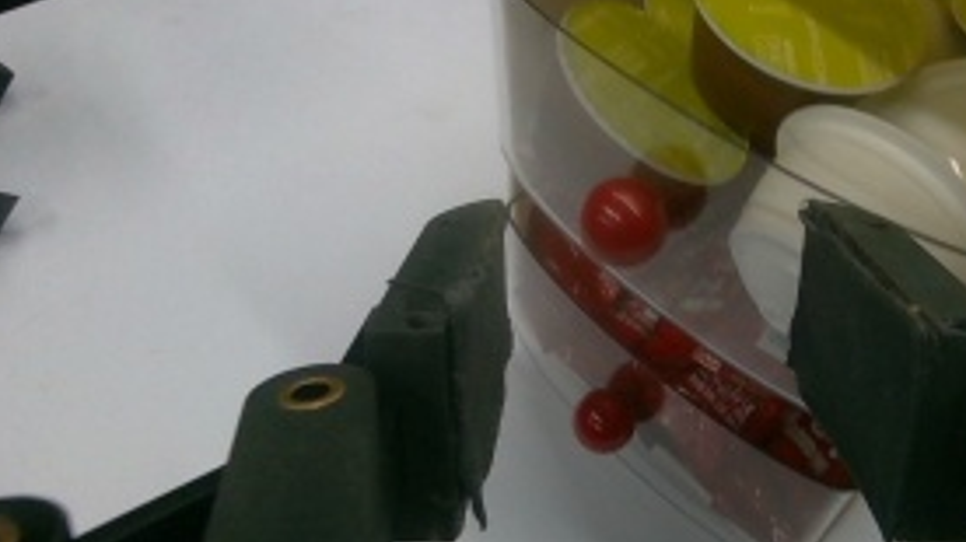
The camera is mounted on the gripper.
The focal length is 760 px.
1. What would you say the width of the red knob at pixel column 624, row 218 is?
Just about 0.7 inches.
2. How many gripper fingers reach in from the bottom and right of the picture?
Two
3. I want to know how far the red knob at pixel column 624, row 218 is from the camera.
I'd estimate 5.7 inches.
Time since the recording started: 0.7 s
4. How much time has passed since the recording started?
0.7 s
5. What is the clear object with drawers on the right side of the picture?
A clear plastic drawer unit
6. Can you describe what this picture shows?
Two dark gripper fingers are in front of a clear plastic drawer unit with round red knobs, holding yellow-topped cups and other items, on a white surface.
